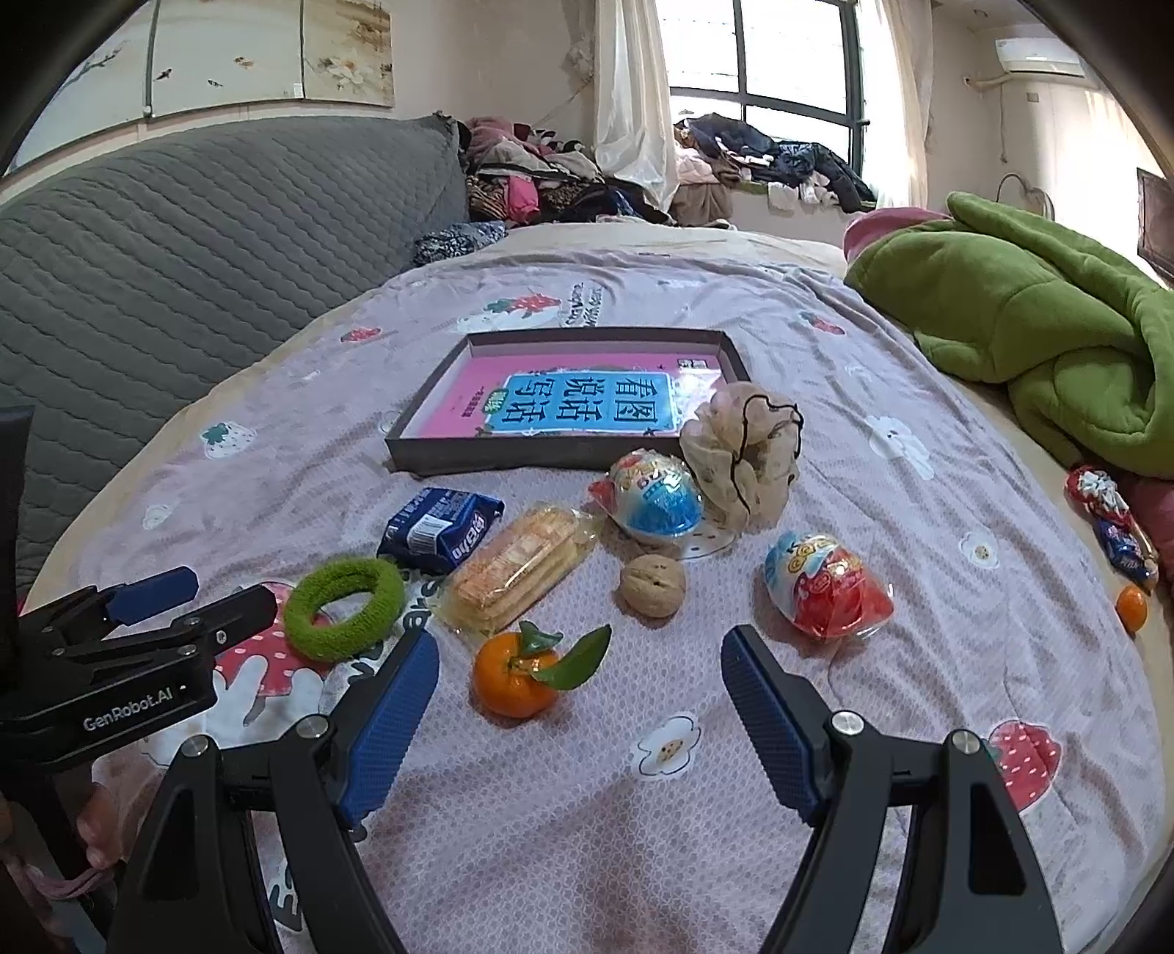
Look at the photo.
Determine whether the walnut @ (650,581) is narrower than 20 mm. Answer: no
